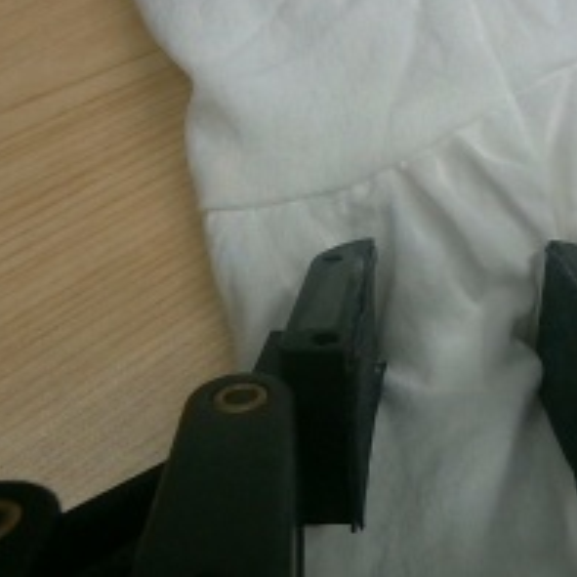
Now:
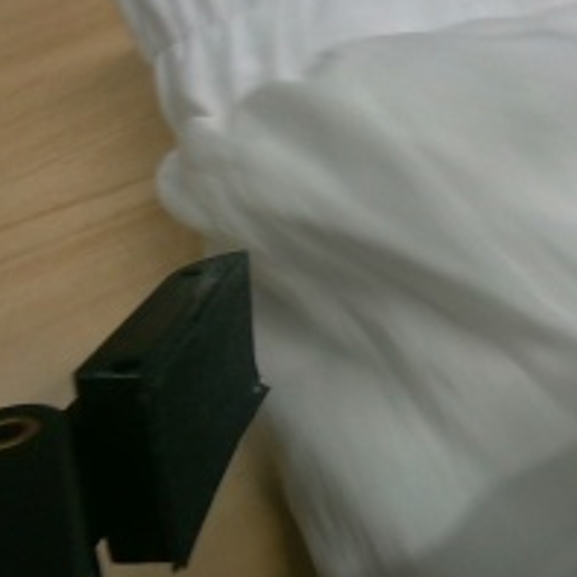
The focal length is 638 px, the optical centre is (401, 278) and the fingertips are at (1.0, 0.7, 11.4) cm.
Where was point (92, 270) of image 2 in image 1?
[69, 151]
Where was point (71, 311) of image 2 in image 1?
[51, 187]
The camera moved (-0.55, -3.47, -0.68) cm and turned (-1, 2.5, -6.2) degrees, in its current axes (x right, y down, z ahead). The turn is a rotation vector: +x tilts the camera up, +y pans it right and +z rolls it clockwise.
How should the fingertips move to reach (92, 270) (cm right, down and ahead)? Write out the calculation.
In image 1: (69, 151)
Lens distortion: small
Without the rotation = (69, 151) rotated by (1, -2.5, 6.2) degrees = (48, 99)
Disparity in y = 99 - 270 = -171 px
Pixels from centre = 99 - 278 = -179 px
Depth = (focal length · move down - pixels from centre · move ahead) / disparity = (638 · (-3.47) - (-179) · (-0.68)) / (-171) = (-2213.86 - 121.72) / (-171) = -2335.58 / (-171) = 13.7 cm
Right of the camera = (x - centre x) · depth / focal length = (92 - 401) · 13.7 / 638 = -6.6 cm
Down from the camera = (y - centre y) · depth / focal length = (270 - 278) · 13.7 / 638 = -0.2 cm
From the fingertips = (right, down, depth) - fingertips = (-6.6, -0.2, 13.7) - (1.0, 0.7, 11.4) = (-7.6, -0.9, 2.3) cm
Is that point where the fingertips would close? no
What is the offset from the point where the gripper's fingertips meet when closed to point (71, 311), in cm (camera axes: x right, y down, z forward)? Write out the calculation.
In image 1: (51, 187)
Lens distortion: small
Without the rotation = (51, 187) rotated by (1, -2.5, 6.2) degrees = (26, 133)
Disparity in y = 133 - 311 = -178 px
Pixels from centre = 133 - 278 = -145 px
Depth = (focal length · move down - pixels from centre · move ahead) / disparity = (638 · (-3.47) - (-145) · (-0.68)) / (-178) = (-2213.86 - 98.6) / (-178) = -2312.46 / (-178) = 13.0 cm
Right of the camera = (x - centre x) · depth / focal length = (71 - 401) · 13.0 / 638 = -6.7 cm
Down from the camera = (y - centre y) · depth / focal length = (311 - 278) · 13.0 / 638 = 0.7 cm
From the fingertips = (right, down, depth) - fingertips = (-6.7, 0.7, 13.0) - (1.0, 0.7, 11.4) = (-7.7, 0.0, 1.6) cm
Is that point where the fingertips would close? no
